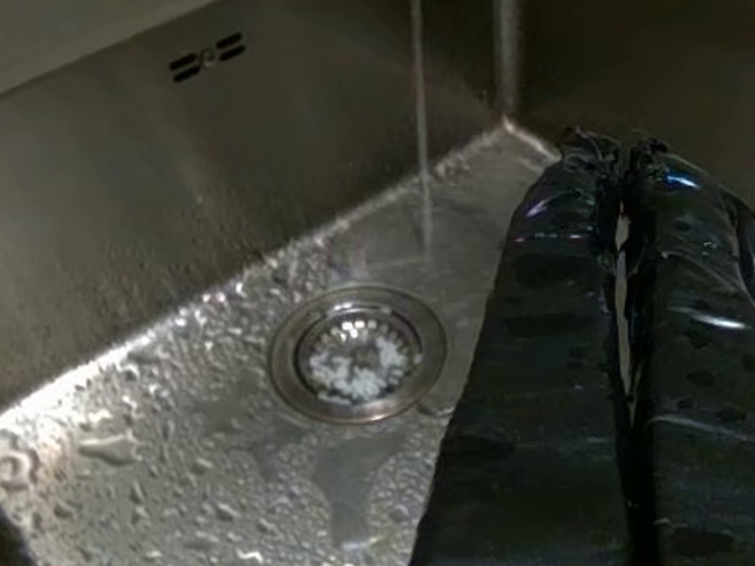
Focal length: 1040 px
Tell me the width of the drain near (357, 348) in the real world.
It's about 11.4 cm across.
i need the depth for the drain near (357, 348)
I'd estimate 68.3 cm.
